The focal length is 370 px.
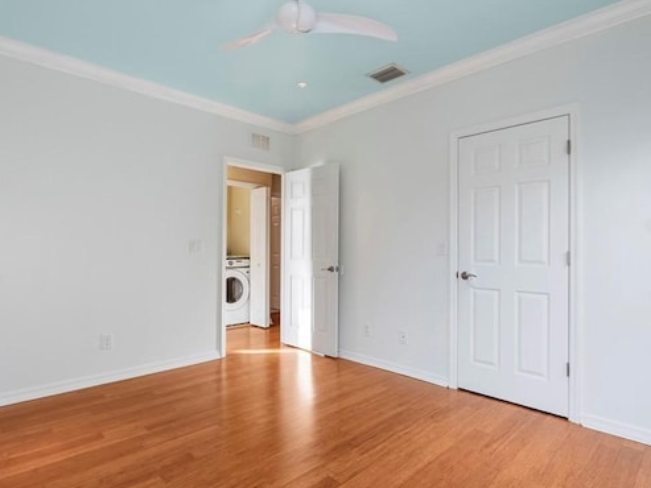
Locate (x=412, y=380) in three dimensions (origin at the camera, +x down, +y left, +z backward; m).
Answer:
(1.22, -0.77, -3.35)

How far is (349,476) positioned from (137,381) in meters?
2.23

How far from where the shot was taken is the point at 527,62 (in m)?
2.81

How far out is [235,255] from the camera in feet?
21.8

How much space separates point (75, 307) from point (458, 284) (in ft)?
10.5

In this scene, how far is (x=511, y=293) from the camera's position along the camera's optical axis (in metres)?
2.88

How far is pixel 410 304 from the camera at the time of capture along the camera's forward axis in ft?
11.4

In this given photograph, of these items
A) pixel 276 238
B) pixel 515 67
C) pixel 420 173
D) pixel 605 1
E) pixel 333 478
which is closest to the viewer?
pixel 333 478

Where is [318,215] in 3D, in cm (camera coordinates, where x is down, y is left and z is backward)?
(-32, 8, -422)

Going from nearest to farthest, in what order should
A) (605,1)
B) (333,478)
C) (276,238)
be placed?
(333,478), (605,1), (276,238)

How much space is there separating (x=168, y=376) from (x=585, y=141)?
3.79m

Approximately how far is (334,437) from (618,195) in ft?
7.68

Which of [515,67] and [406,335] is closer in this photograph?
[515,67]

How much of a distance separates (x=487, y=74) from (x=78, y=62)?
3306 millimetres

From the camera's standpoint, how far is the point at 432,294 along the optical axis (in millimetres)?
3317

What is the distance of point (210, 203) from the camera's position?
3900mm

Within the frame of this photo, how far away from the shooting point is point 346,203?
4079mm

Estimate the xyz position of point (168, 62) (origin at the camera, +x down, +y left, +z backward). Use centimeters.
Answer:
(-150, 130, -305)

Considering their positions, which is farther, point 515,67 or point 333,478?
point 515,67

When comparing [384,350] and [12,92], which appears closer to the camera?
[12,92]

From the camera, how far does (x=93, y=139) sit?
3.13m

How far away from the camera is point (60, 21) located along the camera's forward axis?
2469mm

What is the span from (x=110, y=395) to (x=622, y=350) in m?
3.67
